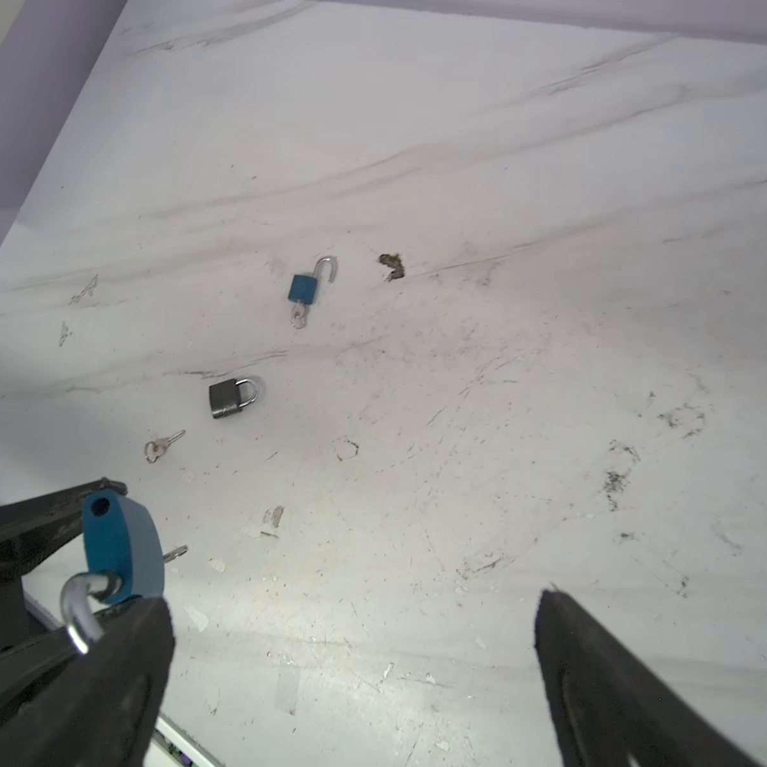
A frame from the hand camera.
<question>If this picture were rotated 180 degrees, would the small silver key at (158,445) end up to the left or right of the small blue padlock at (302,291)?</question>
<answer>Right</answer>
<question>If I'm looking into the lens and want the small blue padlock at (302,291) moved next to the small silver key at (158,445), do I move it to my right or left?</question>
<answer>Right</answer>
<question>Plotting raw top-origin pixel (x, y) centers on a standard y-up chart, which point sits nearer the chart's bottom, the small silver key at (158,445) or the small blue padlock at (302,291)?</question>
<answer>The small blue padlock</answer>
